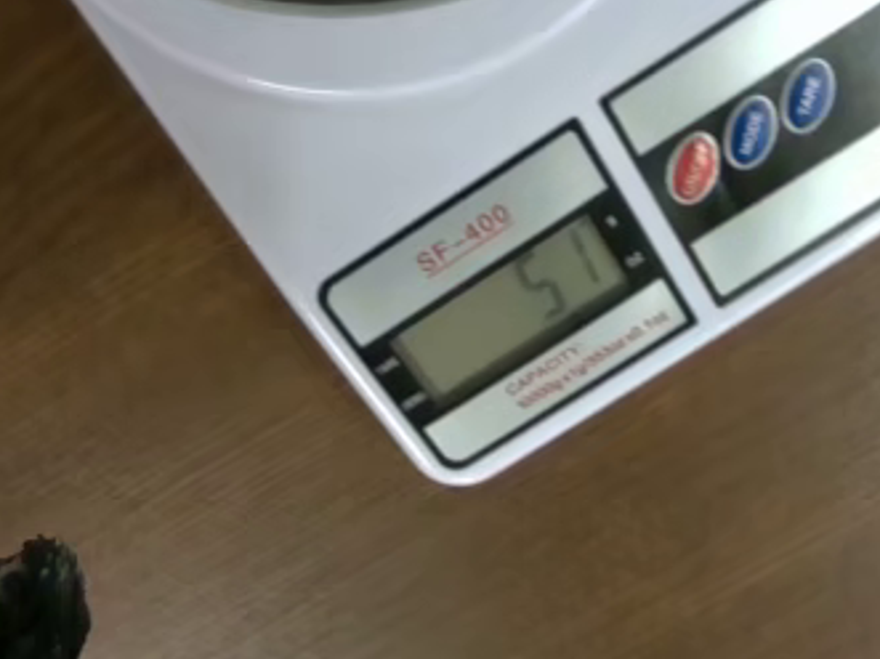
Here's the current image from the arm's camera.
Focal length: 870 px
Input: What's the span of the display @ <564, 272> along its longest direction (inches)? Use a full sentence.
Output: Judging from the image, the display @ <564, 272> is about 2.0 in long.
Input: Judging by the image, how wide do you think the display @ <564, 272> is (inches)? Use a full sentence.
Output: The real width of the display @ <564, 272> is roughly 0.7 in.
